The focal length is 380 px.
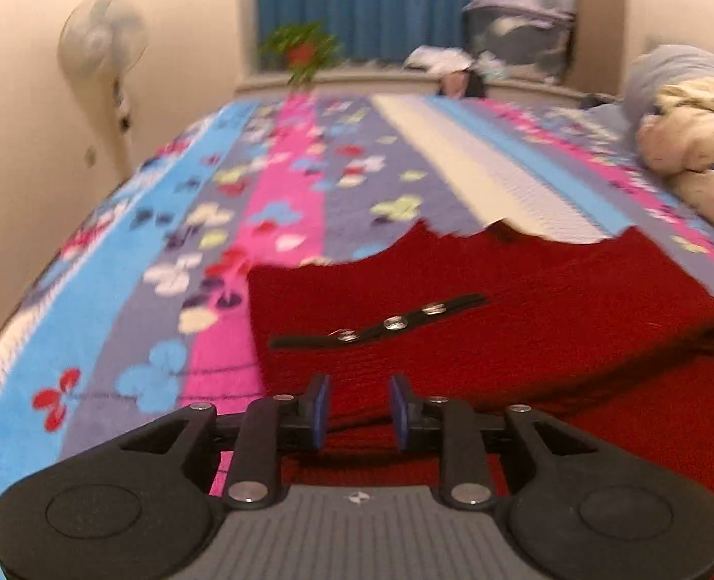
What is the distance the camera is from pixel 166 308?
0.343m

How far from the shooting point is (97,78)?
4.081 ft

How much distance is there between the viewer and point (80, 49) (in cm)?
106.2

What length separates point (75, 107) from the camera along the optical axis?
1.280m

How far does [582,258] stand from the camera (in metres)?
0.343

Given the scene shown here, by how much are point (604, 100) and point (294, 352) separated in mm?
2345

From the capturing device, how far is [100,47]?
109.4cm

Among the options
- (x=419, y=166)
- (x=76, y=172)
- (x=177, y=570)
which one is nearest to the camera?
(x=177, y=570)

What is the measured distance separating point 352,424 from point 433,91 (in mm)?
1967

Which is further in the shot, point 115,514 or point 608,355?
point 608,355

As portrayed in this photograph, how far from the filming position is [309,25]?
171.0cm

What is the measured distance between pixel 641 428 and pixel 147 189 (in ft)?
2.499

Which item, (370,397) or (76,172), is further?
(76,172)

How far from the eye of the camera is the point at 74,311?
1.080ft

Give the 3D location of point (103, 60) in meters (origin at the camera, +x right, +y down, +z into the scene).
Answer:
(-1.131, -1.020, 1.167)

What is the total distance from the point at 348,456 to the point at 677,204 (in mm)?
909

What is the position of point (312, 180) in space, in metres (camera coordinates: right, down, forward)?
(-0.073, -0.180, 0.605)

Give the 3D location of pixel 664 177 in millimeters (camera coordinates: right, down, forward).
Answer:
(822, -301, 730)

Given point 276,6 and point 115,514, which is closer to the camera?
point 115,514

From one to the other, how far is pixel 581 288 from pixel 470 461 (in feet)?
0.945

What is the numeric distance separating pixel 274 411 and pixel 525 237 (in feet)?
1.250

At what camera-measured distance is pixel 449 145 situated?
2.582 ft

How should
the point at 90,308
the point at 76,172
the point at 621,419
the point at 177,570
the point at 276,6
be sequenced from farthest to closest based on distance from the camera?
the point at 276,6, the point at 76,172, the point at 90,308, the point at 621,419, the point at 177,570
